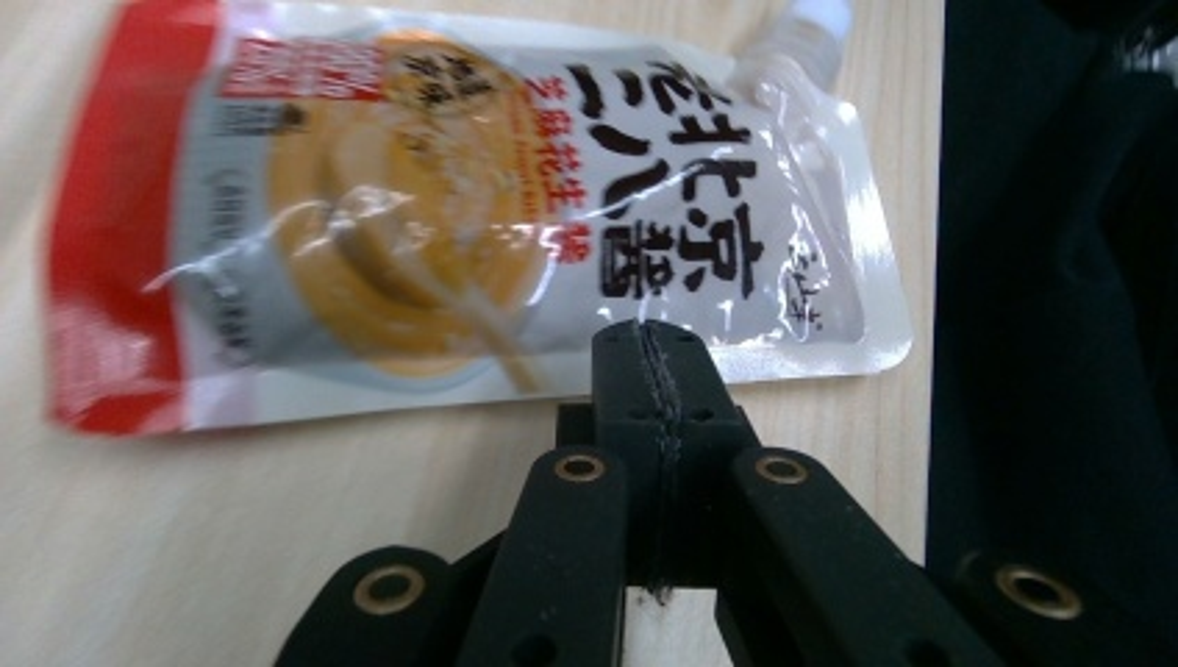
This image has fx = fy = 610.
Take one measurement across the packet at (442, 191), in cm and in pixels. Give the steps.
True size ≈ 16.1 cm
Edges: (55, 224), (866, 157)
Size in the image = sqrt((866 - 55)^2 + (224 - 157)^2) = 814 px
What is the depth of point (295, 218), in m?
0.105
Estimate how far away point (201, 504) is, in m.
0.107
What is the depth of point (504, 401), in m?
0.122
